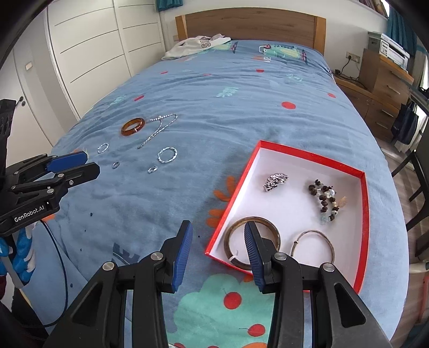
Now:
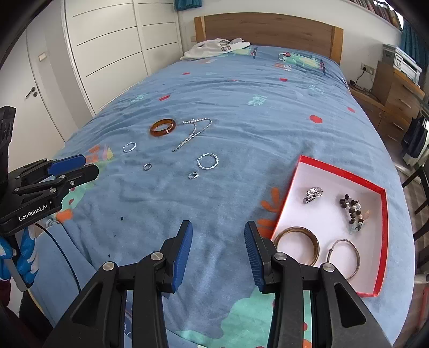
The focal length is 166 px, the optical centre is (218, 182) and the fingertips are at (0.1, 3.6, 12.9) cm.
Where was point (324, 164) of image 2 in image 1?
[289, 148]
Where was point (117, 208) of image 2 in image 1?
[88, 206]
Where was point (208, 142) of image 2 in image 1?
[170, 136]
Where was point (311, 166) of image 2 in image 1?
[273, 151]
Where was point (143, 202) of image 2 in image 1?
[109, 198]
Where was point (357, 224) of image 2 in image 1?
[330, 213]
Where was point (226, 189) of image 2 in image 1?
[180, 180]
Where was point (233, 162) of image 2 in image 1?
[191, 153]
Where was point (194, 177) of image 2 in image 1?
[153, 171]
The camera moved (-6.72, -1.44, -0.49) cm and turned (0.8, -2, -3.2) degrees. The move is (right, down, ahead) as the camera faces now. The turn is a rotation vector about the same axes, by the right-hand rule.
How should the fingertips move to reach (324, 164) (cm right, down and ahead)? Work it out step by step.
Same point in image 1: (289, 148)
Lens distortion: too large to triangulate
Depth ≈ 25.7 cm
Right of the camera ≈ 19.5 cm
Down from the camera ≈ -3.4 cm
Offset = (right, down, depth) − fingertips = (19.5, -3.4, 25.7) − (0.1, 3.6, 12.9) = (19.4, -7.0, 12.8) cm
Would the fingertips close on that exact spot? no
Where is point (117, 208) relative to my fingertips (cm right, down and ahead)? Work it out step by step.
Same point in image 1: (88, 206)
Lens distortion: too large to triangulate
Depth ≈ 28.6 cm
Right of the camera ≈ -20.4 cm
Down from the camera ≈ 5.3 cm
Offset = (right, down, depth) − fingertips = (-20.4, 5.3, 28.6) − (0.1, 3.6, 12.9) = (-20.5, 1.7, 15.7) cm
Would the fingertips close on that exact spot? no
